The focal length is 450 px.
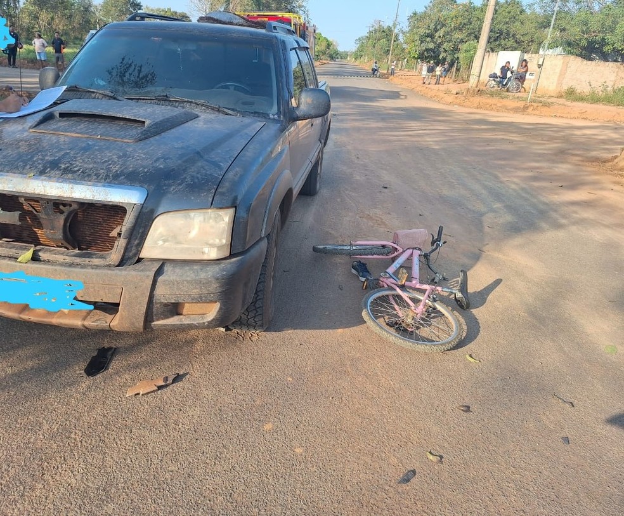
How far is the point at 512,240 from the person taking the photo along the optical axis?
16.8ft

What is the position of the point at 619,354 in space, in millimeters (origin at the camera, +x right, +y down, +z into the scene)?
(2182, 685, 3191)

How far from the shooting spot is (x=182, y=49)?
3453 millimetres

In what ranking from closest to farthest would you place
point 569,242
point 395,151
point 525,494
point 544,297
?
point 525,494 < point 544,297 < point 569,242 < point 395,151

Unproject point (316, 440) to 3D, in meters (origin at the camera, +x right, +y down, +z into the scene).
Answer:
(0.02, 0.89, 2.21)

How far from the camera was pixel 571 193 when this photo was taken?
7.27m

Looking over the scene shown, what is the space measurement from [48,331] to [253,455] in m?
1.57

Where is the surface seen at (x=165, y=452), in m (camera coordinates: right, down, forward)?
(-0.67, 0.89, 2.06)

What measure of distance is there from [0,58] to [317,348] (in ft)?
85.7

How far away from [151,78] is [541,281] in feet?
12.3

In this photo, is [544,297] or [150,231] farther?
[544,297]

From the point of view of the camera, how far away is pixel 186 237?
7.04ft

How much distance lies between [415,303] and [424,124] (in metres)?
11.9

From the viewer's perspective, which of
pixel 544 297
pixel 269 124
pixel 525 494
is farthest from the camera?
pixel 544 297

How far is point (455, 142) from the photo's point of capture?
11.2m

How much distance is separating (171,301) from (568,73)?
99.6 ft

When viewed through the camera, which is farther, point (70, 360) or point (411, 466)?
point (70, 360)

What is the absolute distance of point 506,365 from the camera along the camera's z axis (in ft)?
9.65

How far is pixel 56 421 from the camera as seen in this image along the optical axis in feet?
7.06

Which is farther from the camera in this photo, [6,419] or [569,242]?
[569,242]

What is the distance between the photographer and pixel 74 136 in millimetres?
2393

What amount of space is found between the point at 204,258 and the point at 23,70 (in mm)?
23614

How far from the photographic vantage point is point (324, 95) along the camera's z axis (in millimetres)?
3412
